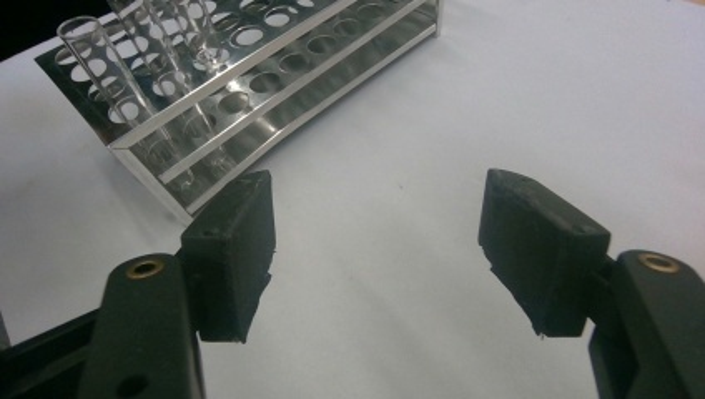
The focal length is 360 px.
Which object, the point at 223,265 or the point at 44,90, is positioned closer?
the point at 223,265

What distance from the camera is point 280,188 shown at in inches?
8.74

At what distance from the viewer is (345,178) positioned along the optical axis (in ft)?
0.726

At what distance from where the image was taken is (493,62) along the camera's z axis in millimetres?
266

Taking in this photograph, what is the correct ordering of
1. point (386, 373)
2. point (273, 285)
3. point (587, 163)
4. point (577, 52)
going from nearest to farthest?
1. point (386, 373)
2. point (273, 285)
3. point (587, 163)
4. point (577, 52)

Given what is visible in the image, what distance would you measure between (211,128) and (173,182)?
0.118 feet

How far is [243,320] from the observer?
0.259ft

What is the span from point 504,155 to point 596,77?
3.91 inches

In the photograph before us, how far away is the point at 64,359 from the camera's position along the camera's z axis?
0.062 meters

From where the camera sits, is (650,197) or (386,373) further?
(650,197)

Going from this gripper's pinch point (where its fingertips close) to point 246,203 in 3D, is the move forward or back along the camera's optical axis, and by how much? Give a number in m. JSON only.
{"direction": "back", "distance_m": 0.026}

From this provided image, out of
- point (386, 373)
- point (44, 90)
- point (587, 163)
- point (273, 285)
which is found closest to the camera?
point (386, 373)

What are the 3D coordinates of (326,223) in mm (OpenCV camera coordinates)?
(-14, 13, 205)

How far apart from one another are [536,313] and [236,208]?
72mm

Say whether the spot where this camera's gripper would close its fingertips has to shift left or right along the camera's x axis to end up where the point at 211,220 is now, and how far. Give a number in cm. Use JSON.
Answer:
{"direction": "left", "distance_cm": 3.9}

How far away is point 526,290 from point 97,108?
19.2 centimetres

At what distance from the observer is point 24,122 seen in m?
0.285

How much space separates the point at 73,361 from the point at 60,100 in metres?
0.322

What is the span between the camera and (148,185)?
0.178 metres

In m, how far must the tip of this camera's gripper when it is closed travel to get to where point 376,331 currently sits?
0.078

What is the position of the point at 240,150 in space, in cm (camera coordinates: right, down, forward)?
(-6.8, -3.1, 22.0)

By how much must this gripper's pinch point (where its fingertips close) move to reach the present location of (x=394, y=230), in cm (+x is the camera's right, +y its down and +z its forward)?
(1.5, 0.8, 8.5)

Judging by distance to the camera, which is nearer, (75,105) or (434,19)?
(75,105)

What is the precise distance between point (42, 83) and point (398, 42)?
0.306 meters

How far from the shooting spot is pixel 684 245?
6.91 inches

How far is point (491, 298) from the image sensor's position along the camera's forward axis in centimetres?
17.2

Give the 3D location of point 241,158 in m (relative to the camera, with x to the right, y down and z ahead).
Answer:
(-0.067, -0.026, 0.221)
